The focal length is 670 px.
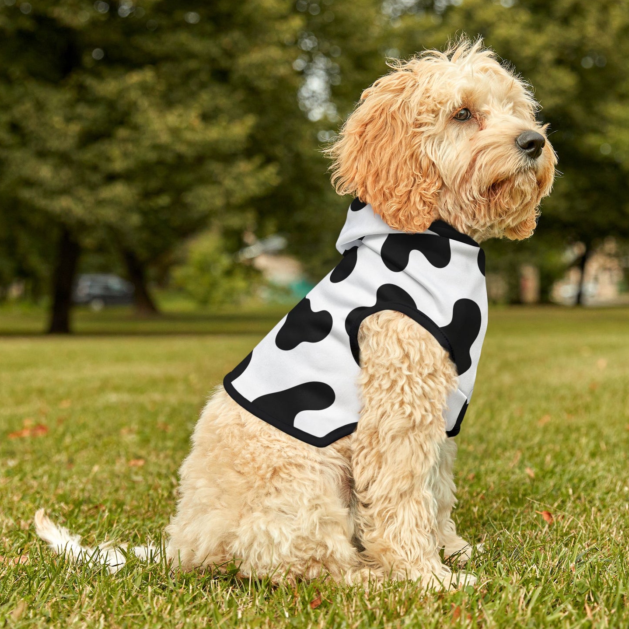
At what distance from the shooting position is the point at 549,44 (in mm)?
21672

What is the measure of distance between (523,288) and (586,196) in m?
25.7

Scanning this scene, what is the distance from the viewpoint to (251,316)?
3069cm

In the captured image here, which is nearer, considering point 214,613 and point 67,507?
point 214,613

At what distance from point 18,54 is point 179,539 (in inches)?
706

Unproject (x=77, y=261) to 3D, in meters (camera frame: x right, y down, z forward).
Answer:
(-7.38, -1.64, 20.92)

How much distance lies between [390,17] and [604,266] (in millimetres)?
20136

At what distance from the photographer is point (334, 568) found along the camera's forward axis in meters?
2.75

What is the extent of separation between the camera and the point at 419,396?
8.93 ft

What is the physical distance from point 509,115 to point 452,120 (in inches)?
10.1

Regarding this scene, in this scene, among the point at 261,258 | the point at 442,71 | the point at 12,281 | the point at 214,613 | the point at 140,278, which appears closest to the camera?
the point at 214,613

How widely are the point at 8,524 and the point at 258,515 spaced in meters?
1.83

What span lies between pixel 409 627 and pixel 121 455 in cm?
351

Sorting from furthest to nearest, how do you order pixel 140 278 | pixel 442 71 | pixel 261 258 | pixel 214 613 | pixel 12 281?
pixel 261 258 > pixel 12 281 > pixel 140 278 > pixel 442 71 > pixel 214 613

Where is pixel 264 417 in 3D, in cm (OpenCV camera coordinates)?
(-21, 43, 278)

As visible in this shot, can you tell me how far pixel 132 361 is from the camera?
11.9 meters

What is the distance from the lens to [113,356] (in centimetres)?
1263

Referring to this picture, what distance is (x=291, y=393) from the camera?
9.20 ft

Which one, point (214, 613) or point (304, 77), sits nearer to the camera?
point (214, 613)

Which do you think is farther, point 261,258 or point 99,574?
point 261,258

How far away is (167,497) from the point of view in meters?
4.20

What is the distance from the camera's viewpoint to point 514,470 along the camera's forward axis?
4.69m

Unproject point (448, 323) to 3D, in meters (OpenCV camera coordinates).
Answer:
(0.55, 0.04, 2.75)
